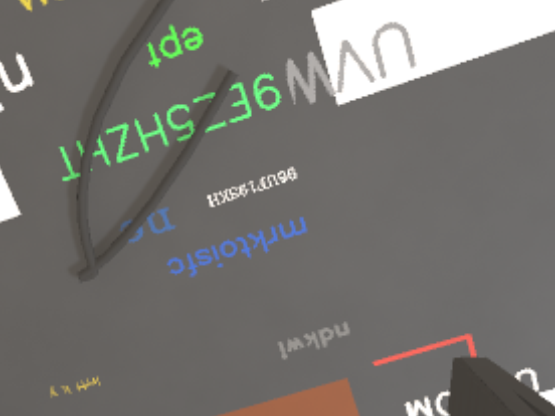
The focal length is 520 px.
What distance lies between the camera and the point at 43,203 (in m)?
0.26

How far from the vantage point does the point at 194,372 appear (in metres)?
0.31

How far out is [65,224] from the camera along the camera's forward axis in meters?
0.27

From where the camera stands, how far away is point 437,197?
298 millimetres

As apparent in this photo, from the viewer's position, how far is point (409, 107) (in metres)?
0.28

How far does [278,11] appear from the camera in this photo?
0.830 ft
